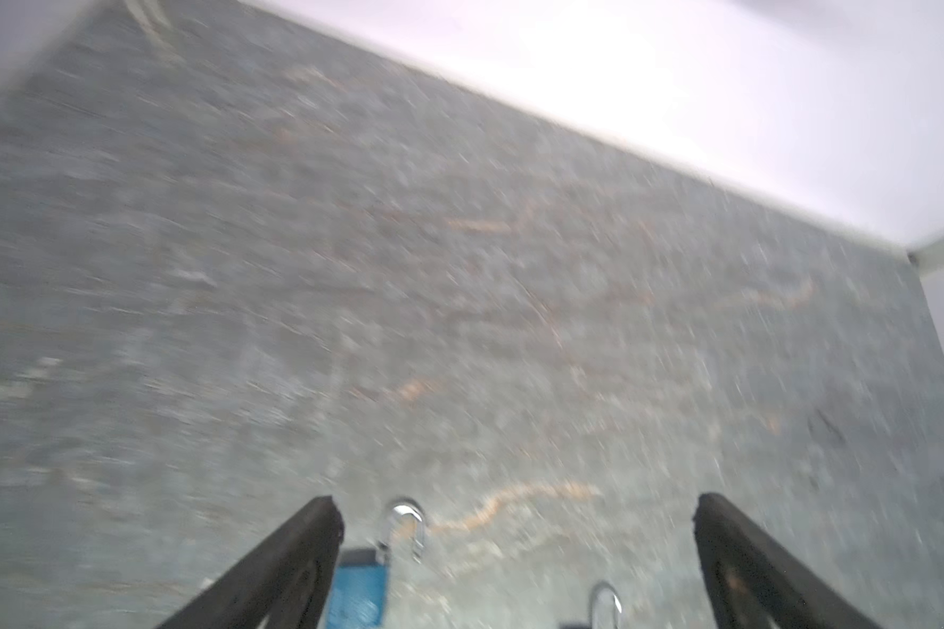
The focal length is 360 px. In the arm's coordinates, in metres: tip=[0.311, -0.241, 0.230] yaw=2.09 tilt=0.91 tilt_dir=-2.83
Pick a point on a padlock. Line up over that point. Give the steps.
Padlock: at (354, 610)
Spot straight below the gripper: (434, 496)
Error right in the image ≈ -0.050 m
Error up in the image ≈ -0.066 m
Image right, in the arm's axes = (cos(yaw), sin(yaw)) = (cos(2.09), sin(2.09)) = (-0.496, 0.868)
Image up, in the arm's axes = (-sin(yaw), cos(yaw)) = (-0.868, -0.496)
Move = error right · image right + error up · image up = -0.050 · (-0.496, 0.868) + (-0.066) · (-0.868, -0.496) = (0.082, -0.011) m
Target = tip + move = (0.311, -0.241) + (0.082, -0.011) = (0.393, -0.252) m
Length of the move = √(0.082² + (-0.011)²) = 0.083 m
Lined up already (within 0.02 m)? 0.083 ≥ 0.02, so no
